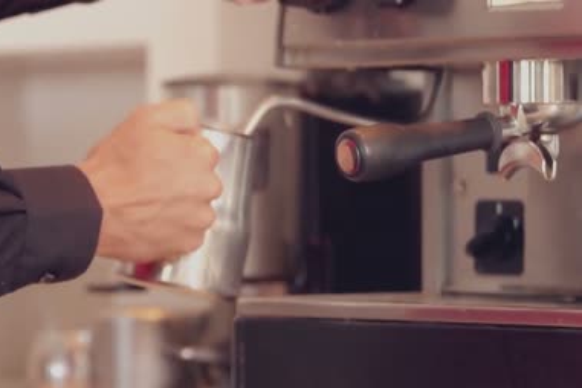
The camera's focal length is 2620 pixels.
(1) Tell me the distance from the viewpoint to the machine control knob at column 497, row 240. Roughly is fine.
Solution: 1.9 m.
